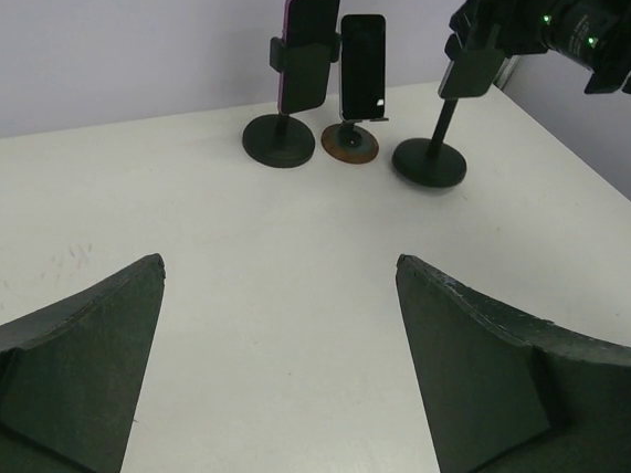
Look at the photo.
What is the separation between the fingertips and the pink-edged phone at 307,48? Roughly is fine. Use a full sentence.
The separation between the fingertips and the pink-edged phone at 307,48 measures 42 centimeters.
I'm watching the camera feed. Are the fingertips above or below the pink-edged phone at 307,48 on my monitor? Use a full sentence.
The fingertips appear below the pink-edged phone at 307,48 in the frame.
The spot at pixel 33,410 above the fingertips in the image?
No.
